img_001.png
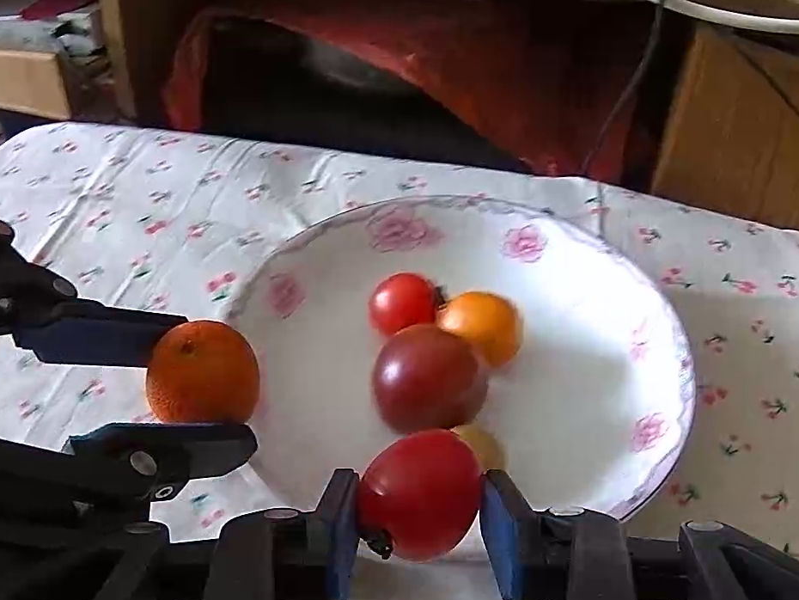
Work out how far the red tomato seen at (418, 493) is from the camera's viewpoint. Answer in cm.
I'd say 13.4 cm.
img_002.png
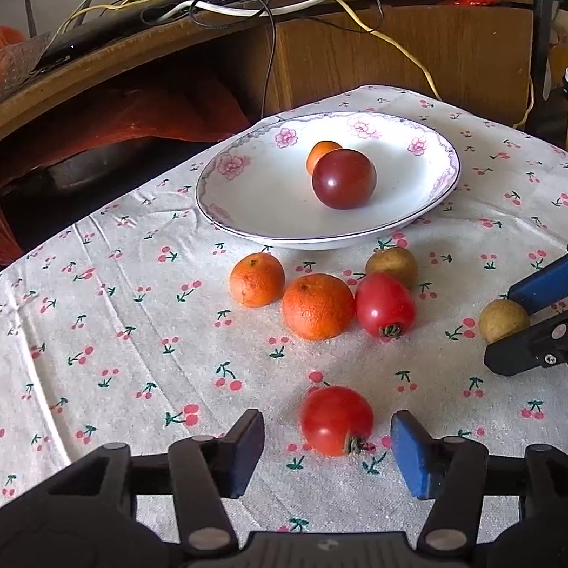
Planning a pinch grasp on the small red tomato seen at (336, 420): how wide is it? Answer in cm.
The small red tomato seen at (336, 420): about 2.8 cm.
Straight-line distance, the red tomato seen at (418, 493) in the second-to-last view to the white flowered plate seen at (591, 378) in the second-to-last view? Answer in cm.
Looks like 13.4 cm.
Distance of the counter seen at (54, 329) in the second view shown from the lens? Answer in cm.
Around 21.9 cm.
